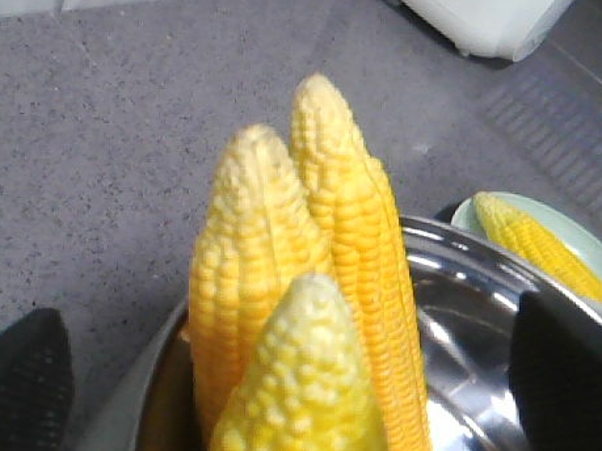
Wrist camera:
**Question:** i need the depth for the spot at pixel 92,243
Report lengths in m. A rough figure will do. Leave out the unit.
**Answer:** 0.37

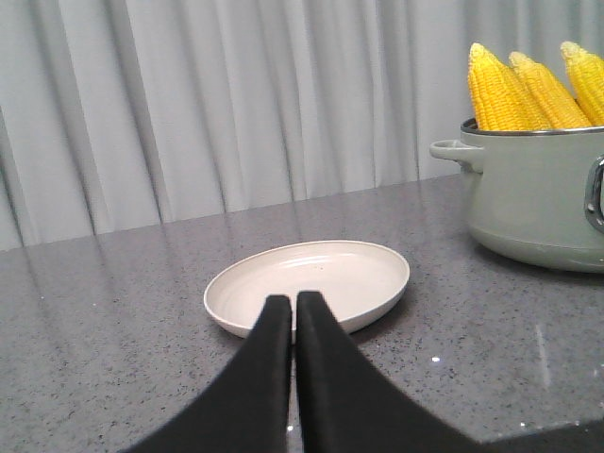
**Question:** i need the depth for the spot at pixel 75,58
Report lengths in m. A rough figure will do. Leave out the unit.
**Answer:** 0.79

